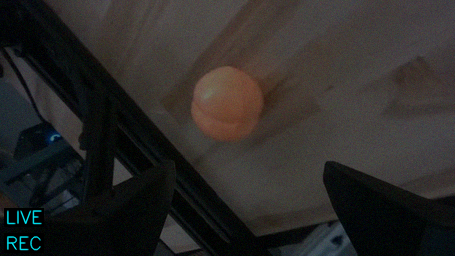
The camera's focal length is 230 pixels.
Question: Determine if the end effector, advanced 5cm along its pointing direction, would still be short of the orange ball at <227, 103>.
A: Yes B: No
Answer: A

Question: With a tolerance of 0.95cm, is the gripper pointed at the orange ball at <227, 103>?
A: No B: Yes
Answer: A

